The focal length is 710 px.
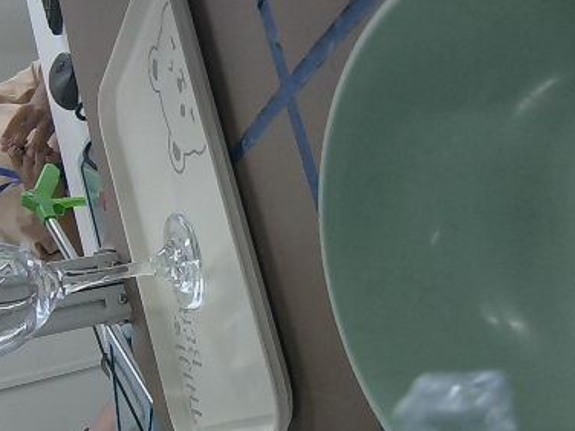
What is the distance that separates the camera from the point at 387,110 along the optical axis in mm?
200

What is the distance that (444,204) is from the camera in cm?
21.6

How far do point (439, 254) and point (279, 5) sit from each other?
0.173m

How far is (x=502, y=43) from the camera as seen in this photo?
0.599 feet

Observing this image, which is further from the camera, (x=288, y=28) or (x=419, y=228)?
(x=288, y=28)

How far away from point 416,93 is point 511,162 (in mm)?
36

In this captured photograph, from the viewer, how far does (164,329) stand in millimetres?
579

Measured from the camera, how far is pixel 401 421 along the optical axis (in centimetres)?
19.9

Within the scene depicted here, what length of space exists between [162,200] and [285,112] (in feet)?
0.706

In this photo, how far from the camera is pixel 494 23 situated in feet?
0.574

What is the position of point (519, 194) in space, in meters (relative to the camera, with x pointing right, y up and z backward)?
(0.067, 0.006, -0.207)

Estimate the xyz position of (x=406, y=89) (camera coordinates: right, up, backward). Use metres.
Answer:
(0.032, 0.034, -0.196)

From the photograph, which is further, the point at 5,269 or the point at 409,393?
the point at 5,269

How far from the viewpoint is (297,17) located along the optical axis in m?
0.325

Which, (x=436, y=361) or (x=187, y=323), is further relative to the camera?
(x=187, y=323)

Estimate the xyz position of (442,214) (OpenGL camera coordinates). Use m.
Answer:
(0.047, 0.000, -0.216)

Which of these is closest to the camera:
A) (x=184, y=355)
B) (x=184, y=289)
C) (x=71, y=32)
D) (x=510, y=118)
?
(x=510, y=118)

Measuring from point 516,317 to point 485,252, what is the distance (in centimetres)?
2.1

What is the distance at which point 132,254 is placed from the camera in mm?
597

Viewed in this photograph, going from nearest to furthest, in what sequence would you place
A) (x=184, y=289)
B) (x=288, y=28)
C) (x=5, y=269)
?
(x=288, y=28), (x=5, y=269), (x=184, y=289)

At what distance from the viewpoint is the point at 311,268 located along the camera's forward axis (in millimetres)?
347

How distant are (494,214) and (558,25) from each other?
0.195 ft

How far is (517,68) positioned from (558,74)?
0.011 meters
